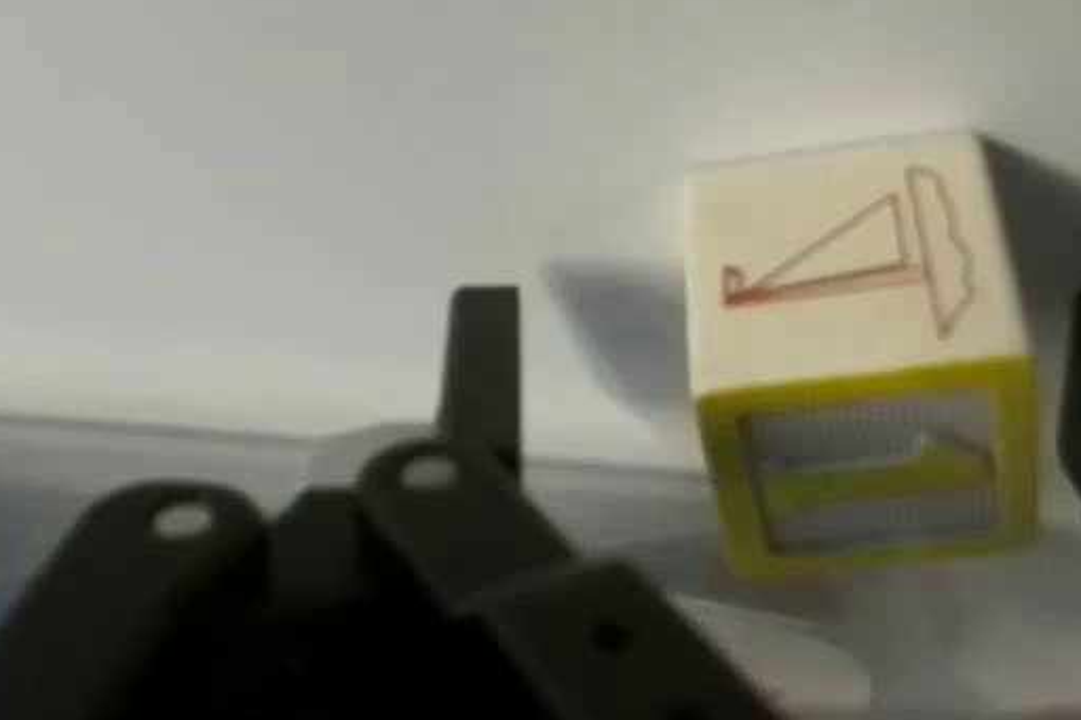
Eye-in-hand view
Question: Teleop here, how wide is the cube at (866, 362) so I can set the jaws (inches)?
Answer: roughly 1.2 inches

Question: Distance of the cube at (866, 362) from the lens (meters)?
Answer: roughly 0.141 meters

